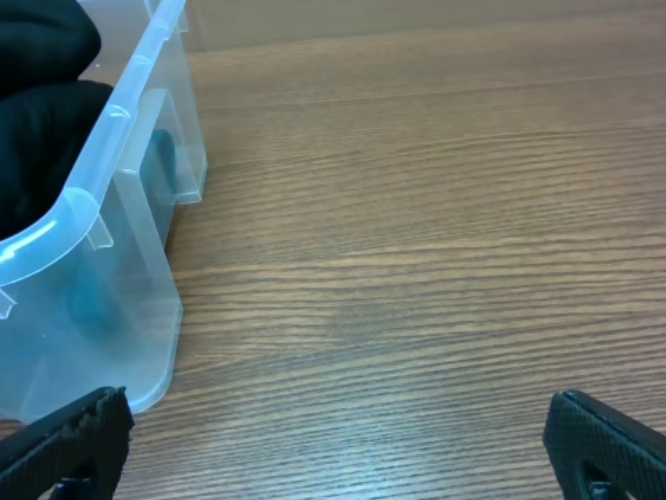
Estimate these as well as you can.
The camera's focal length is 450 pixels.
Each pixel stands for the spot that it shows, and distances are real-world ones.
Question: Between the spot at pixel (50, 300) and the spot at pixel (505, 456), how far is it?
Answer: Best guess: 20.7 centimetres.

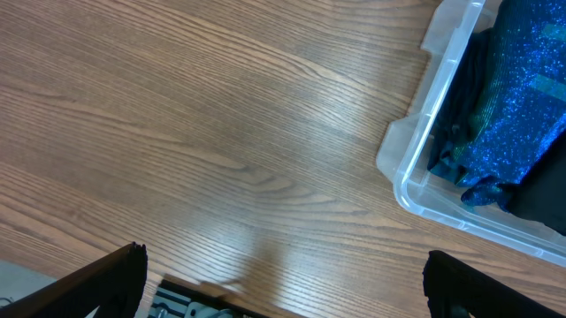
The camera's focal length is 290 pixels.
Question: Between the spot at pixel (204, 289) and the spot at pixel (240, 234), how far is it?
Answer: Best guess: 10.3 centimetres.

